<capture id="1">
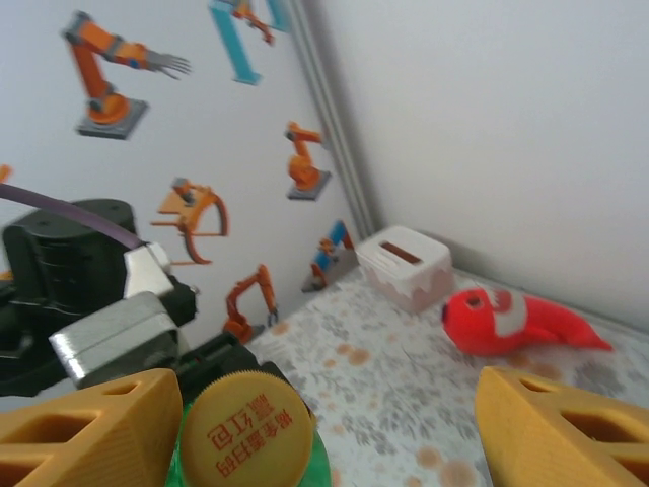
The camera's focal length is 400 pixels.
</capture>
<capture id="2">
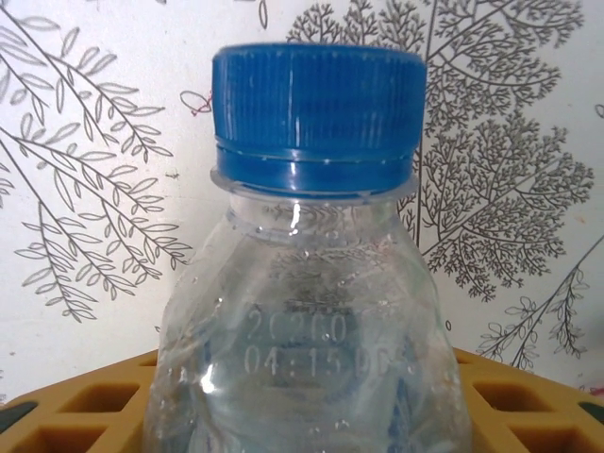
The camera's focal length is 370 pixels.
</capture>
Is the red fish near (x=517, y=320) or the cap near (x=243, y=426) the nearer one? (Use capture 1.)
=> cap
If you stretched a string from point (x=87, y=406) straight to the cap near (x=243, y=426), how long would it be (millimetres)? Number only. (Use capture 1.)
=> 31
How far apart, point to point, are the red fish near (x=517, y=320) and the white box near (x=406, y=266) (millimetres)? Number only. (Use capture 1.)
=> 229
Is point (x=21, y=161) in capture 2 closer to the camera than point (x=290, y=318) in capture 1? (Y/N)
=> Y
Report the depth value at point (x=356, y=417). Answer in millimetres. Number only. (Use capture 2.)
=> 56
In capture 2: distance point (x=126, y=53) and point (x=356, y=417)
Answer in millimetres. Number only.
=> 86
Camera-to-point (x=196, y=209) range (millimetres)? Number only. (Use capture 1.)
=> 804
